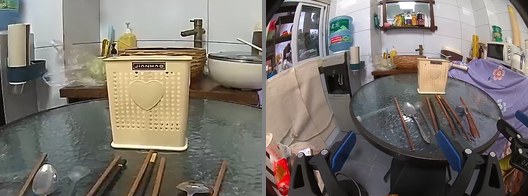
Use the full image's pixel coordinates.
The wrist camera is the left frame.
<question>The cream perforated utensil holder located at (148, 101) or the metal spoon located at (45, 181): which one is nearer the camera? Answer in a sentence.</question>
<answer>Of the cream perforated utensil holder located at (148, 101) and the metal spoon located at (45, 181), the camera is closer to the metal spoon.</answer>
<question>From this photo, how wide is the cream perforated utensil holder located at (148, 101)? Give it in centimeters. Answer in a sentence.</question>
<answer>Side to side, the width of the cream perforated utensil holder located at (148, 101) is about 13 centimeters.</answer>
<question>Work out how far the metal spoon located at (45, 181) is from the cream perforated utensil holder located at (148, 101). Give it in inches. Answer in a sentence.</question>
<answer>The distance of the metal spoon located at (45, 181) from the cream perforated utensil holder located at (148, 101) is about 8 inches.</answer>
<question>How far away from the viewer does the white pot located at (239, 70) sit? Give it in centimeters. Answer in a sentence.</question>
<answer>Looking through the camera, the white pot located at (239, 70) is about 94 centimeters away.</answer>
